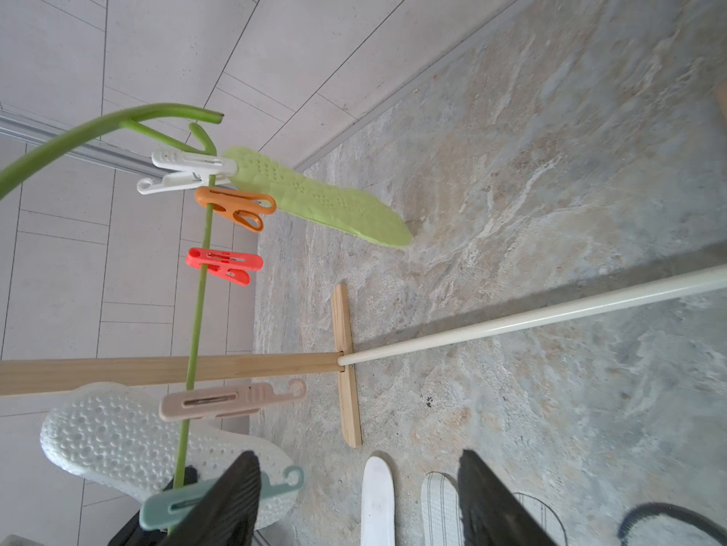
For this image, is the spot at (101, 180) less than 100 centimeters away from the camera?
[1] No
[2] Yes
[2] Yes

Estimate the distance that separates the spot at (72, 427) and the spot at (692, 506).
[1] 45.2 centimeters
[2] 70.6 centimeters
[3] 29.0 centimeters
[1] 45.2 centimeters

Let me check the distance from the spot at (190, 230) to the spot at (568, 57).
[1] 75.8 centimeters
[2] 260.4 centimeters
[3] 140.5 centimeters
[1] 75.8 centimeters

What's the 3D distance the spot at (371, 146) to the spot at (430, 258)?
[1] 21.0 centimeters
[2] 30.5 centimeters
[1] 21.0 centimeters

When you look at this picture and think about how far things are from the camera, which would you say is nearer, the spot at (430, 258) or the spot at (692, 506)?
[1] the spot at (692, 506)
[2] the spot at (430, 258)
[1] the spot at (692, 506)

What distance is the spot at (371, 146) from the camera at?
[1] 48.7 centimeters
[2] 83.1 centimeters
[1] 48.7 centimeters

